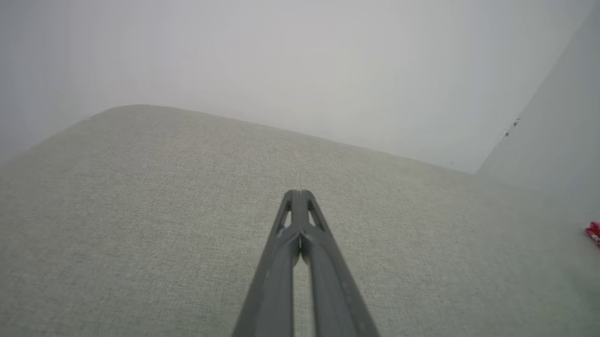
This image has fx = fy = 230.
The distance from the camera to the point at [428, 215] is 289 millimetres.
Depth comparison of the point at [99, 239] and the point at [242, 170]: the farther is the point at [242, 170].
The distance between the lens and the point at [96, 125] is 331 millimetres.
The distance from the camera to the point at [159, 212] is 223 millimetres.
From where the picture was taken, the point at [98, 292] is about 158 millimetres away.
